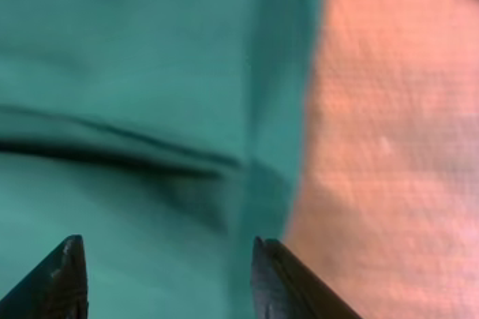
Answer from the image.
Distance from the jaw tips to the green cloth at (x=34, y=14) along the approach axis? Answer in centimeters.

13.1 centimeters

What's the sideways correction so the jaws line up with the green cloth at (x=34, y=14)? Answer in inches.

left by 2.7 inches

